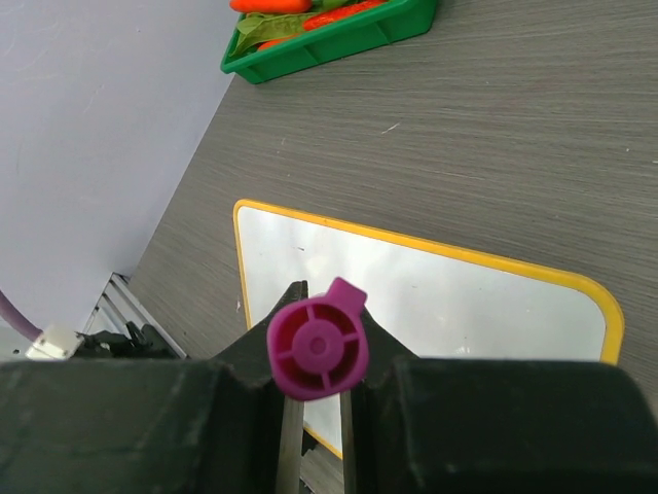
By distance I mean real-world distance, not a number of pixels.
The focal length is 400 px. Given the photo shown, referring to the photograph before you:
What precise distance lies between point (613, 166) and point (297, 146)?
37.5cm

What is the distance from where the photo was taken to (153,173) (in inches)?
29.78

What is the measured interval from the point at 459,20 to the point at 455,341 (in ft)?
1.339

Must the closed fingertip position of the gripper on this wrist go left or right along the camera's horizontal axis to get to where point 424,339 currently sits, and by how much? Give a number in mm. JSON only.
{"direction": "right", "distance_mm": 54}

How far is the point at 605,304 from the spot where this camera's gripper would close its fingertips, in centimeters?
10.7

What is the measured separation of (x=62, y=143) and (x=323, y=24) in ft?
1.517

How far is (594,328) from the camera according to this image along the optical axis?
0.154 meters

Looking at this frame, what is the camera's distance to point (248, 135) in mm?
654

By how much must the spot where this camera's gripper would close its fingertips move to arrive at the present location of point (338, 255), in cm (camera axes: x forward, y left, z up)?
(11.4, -0.8, 1.2)

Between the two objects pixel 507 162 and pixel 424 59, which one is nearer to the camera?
pixel 507 162

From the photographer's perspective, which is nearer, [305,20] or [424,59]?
[424,59]

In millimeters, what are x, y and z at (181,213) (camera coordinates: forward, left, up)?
(701, 260, 58)

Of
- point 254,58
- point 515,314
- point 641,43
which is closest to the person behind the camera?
point 515,314

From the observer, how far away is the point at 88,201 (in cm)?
70.3

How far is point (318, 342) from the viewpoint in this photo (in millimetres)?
67

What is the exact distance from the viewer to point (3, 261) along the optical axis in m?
0.651

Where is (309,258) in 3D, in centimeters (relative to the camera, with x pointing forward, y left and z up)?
(29.8, 1.5, -0.9)

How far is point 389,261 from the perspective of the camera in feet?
0.747

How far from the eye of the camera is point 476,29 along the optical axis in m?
0.440

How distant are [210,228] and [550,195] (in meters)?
0.474

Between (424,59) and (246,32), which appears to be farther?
(246,32)

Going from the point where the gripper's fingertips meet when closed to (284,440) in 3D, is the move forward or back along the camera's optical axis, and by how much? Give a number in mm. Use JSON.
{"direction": "back", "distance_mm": 83}

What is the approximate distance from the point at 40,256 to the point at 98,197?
5.42 inches

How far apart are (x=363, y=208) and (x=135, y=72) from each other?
1.660 ft

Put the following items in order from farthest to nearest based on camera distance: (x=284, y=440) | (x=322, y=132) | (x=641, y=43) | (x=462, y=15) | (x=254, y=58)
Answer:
(x=254, y=58) → (x=322, y=132) → (x=462, y=15) → (x=641, y=43) → (x=284, y=440)

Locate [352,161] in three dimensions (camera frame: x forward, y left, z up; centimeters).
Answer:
(48.8, -2.6, 10.4)

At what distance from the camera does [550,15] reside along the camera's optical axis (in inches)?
15.32
